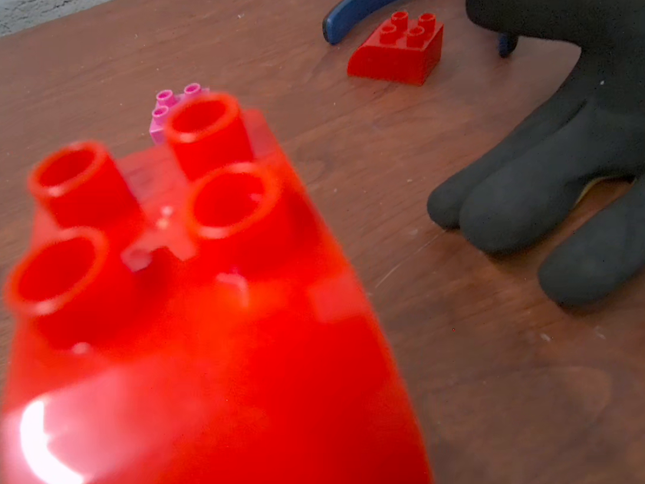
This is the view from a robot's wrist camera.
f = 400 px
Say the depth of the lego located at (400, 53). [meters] approximately 0.217 meters
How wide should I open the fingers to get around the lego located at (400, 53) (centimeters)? approximately 4.3 centimeters
